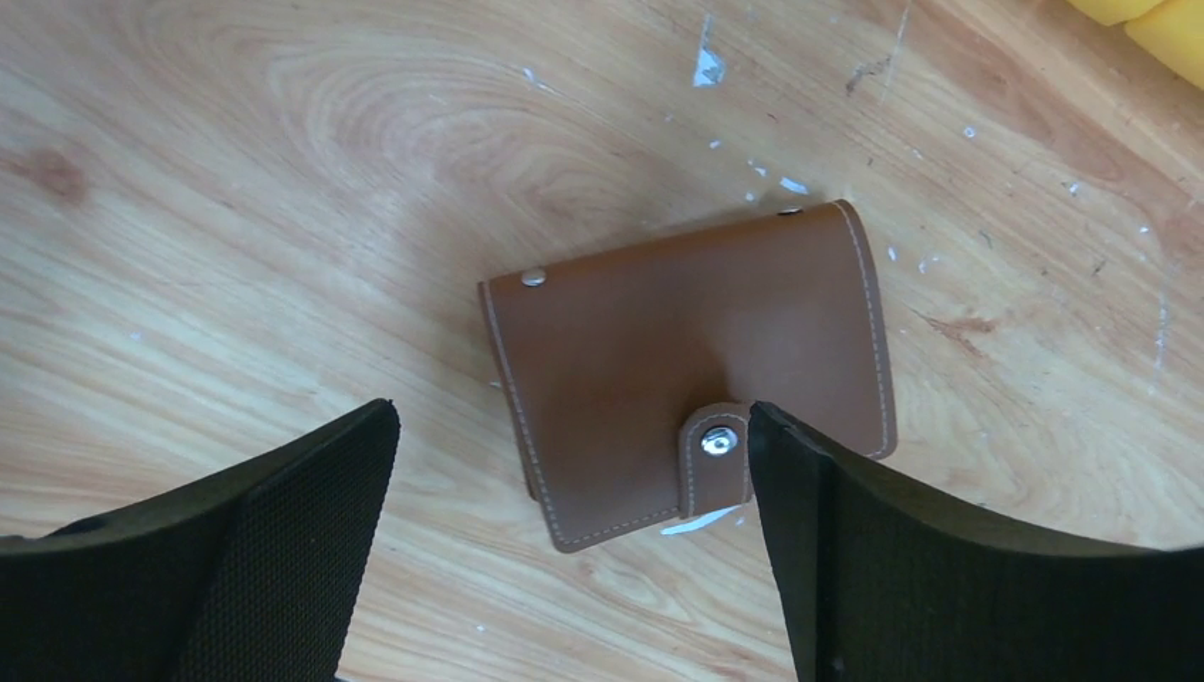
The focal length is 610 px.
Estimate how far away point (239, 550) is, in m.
0.08
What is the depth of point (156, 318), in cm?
16.8
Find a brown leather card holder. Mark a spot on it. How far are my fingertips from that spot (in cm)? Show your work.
Where the fingertips would meet: at (571, 418), depth ≈ 14.9 cm
Brown leather card holder: at (666, 330), depth ≈ 16.4 cm
Ahead = object depth − fingertip depth = 16.4 − 14.9 = 1.5 cm
Right of the fingertips ≈ 2.5 cm
Down from the fingertips ≈ -2.1 cm
Distance = √(ahead² + right² + down²) = √(1.5² + 2.5² + (-2.1)²) = 3.6 cm
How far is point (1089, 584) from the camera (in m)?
0.05
